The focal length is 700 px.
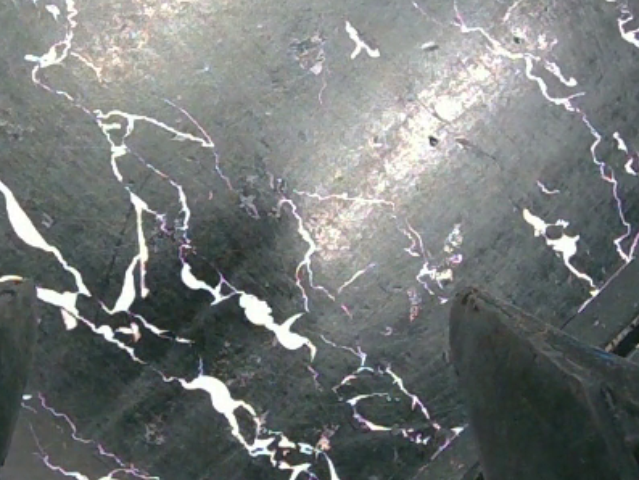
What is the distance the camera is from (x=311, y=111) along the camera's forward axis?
245mm

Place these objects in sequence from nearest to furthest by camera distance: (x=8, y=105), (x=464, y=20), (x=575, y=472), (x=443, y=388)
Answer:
1. (x=575, y=472)
2. (x=8, y=105)
3. (x=464, y=20)
4. (x=443, y=388)

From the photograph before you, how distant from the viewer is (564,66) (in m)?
0.260

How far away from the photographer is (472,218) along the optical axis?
0.262 meters

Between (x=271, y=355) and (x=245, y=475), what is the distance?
4.7 centimetres

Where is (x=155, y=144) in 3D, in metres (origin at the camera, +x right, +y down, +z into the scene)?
(-0.057, -0.033, 0.236)

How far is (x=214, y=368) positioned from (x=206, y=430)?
2.4 centimetres

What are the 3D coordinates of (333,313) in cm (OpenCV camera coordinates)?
(0.5, 2.7, 25.8)

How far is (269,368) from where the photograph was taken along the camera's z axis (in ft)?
0.841

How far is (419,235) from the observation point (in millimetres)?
259

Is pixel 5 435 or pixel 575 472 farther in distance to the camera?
pixel 5 435

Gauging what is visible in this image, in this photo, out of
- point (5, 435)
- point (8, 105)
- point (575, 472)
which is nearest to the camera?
point (575, 472)

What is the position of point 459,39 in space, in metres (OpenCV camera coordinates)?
(0.049, -0.071, 0.251)

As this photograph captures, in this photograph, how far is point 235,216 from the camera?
0.804ft

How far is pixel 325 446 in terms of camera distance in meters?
0.265

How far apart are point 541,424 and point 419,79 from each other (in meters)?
0.165

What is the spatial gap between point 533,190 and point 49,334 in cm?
18.3

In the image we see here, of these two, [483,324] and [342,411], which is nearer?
[483,324]

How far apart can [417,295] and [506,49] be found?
0.310 ft

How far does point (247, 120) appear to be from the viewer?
24.1 cm

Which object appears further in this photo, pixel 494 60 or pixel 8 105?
pixel 494 60

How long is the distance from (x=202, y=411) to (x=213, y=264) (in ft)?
0.179

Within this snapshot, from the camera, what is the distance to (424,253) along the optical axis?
0.261 meters
